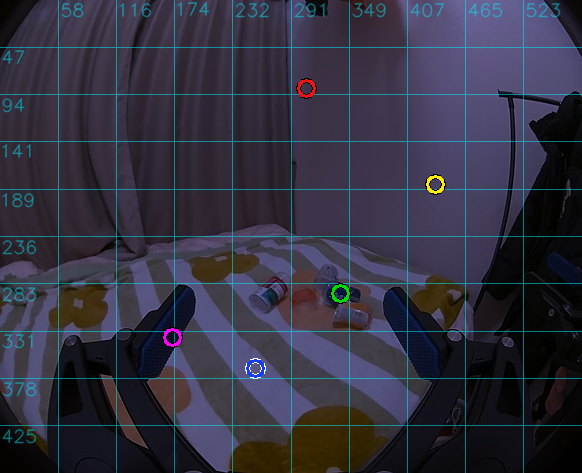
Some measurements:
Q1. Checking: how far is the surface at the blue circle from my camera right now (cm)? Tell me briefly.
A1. 37.7 centimeters.

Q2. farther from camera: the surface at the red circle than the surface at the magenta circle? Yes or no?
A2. yes

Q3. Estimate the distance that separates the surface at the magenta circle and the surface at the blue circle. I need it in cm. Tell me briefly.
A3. It's about 37.9 centimeters.

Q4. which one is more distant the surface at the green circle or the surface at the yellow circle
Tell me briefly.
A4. The surface at the yellow circle is further away.

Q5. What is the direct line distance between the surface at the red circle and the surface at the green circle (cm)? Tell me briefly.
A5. Best guess: 113.4 centimeters.

